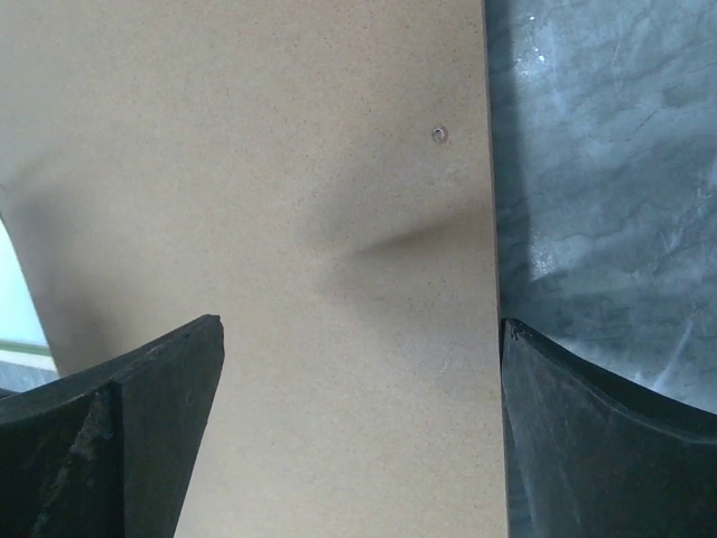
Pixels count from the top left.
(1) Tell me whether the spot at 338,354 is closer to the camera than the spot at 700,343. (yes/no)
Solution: no
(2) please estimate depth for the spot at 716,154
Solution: The spot at 716,154 sits about 10.5 cm away.
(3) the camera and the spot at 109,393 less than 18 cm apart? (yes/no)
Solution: yes
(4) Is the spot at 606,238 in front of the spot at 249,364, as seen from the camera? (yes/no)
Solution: yes
